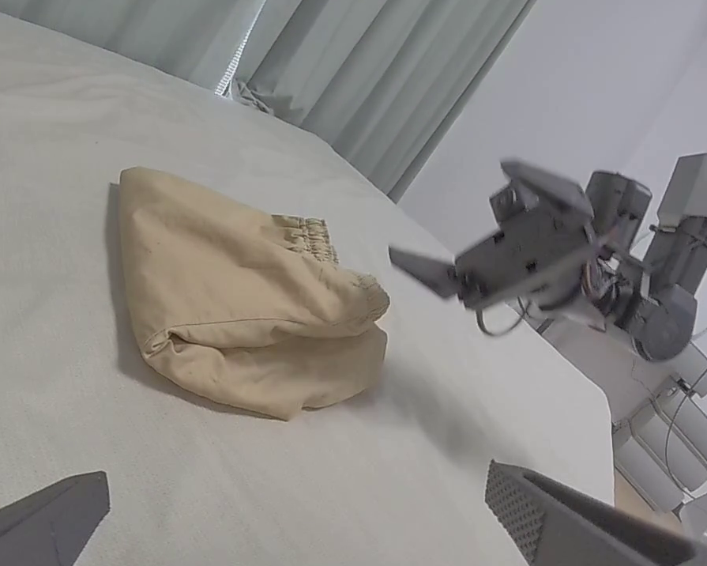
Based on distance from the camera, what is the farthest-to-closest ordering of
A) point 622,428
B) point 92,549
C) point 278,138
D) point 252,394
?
point 622,428 > point 278,138 > point 252,394 > point 92,549

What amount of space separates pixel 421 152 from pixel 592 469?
1.939m

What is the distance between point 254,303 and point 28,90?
45.7 cm

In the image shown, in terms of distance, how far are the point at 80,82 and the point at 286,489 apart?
2.287 ft

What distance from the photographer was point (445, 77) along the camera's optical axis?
1945 mm

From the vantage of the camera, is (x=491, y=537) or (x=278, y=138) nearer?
(x=491, y=537)

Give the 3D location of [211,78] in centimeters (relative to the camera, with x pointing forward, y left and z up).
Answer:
(119.1, 44.9, 67.0)

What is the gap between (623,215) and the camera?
0.313m

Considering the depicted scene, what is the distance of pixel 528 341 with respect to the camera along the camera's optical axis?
96.2 centimetres

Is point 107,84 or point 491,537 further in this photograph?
point 107,84

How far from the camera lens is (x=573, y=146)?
1.954m

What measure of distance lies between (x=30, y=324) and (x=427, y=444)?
335mm

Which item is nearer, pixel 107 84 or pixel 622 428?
pixel 107 84

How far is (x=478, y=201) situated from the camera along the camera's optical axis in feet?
7.157

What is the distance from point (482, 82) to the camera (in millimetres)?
2094

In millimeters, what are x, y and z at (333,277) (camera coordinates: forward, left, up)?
(364, 17, 5)

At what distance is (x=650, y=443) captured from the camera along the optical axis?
6.598ft

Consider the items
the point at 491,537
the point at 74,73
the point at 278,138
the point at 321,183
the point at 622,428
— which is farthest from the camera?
the point at 622,428

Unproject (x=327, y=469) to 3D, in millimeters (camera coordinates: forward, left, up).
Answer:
(269, 15, -128)

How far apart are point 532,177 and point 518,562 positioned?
309mm

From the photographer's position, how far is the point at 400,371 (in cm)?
44.5

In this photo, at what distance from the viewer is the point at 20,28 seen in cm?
60.7

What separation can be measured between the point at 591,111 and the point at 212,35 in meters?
1.848
